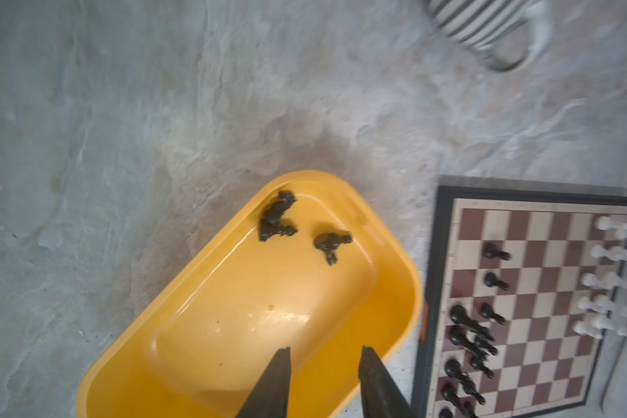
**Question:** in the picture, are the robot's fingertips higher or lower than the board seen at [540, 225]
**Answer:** Lower

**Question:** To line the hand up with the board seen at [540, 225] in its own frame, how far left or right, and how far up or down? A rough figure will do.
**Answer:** Right by 25 cm, down by 4 cm

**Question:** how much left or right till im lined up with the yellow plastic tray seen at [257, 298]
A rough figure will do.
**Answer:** Left by 6 cm

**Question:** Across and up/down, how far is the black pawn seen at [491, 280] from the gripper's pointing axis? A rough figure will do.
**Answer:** Right by 19 cm, down by 9 cm

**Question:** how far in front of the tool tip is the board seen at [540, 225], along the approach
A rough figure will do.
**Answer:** 18 cm

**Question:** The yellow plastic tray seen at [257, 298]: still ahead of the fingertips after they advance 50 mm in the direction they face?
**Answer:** Yes

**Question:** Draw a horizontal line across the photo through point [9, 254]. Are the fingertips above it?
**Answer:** No

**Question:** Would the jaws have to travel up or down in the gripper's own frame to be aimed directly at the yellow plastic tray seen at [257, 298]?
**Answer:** Down

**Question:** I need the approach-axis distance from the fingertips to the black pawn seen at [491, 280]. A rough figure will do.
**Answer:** 15 cm

